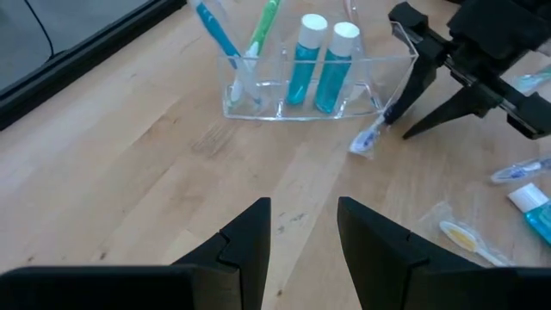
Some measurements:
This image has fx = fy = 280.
| the spot at pixel 334,295 z distance from camera | 21.2 cm. |
| the spot at pixel 83,29 observed depth | 160.9 cm. |
| distant one of the spot at pixel 243,251, the spot at pixel 474,176 | The spot at pixel 474,176. |
| the spot at pixel 126,35 depth value | 34.1 cm. |
| distance from camera to the spot at pixel 146,93 | 30.5 cm. |
